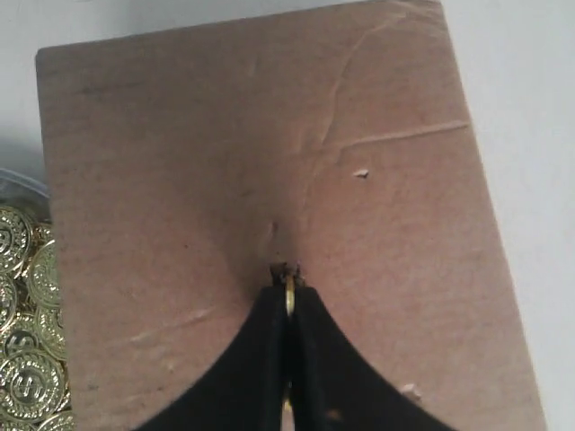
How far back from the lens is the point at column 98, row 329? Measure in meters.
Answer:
Roughly 0.132 m.
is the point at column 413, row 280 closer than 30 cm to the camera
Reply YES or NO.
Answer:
YES.
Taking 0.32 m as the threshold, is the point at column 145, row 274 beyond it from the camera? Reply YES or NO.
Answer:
NO.
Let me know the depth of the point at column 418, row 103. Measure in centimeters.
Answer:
Roughly 14.8 cm.
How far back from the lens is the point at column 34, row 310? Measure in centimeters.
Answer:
Roughly 22.1 cm.
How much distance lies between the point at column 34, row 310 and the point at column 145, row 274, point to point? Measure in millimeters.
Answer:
Roughly 123 mm.
